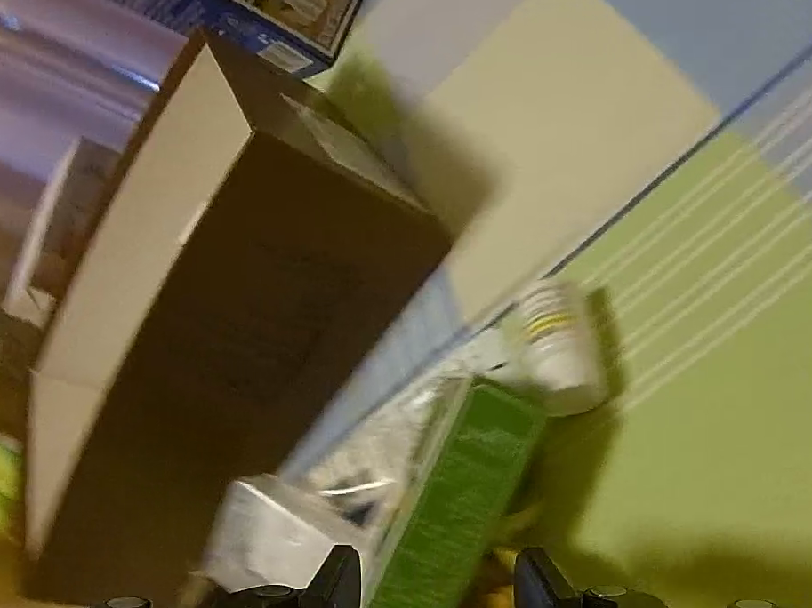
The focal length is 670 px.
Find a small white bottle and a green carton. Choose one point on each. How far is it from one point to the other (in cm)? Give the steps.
Small white bottle: pixel (563, 364), depth ≈ 23.2 cm
Green carton: pixel (484, 432), depth ≈ 21.6 cm
Difference across the image ≈ 3.7 cm
Depth difference = 23.2 − 21.6 = 1.6 cm
Distance = √(difference across the image² + depth difference²) = √(3.7² + 1.6²) = 4.0 cm
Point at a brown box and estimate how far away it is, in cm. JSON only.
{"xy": [257, 247], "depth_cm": 27.8}
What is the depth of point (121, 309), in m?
0.51
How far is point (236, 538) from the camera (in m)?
0.31
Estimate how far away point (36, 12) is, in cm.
105.7
